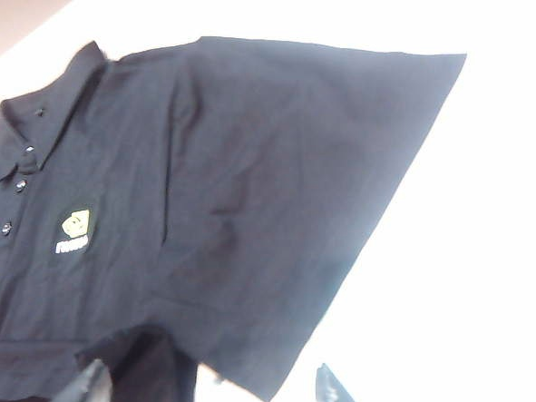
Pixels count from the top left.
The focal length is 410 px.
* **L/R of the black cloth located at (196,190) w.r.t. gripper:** left
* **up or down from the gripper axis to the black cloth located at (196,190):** down
